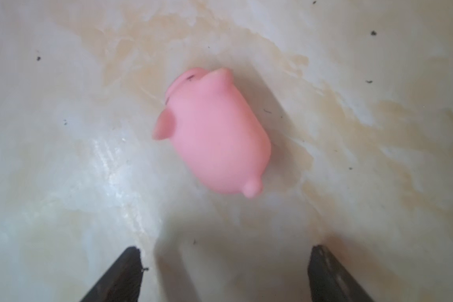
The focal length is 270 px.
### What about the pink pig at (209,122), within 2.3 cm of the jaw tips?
No.

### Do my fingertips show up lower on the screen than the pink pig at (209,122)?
Yes.

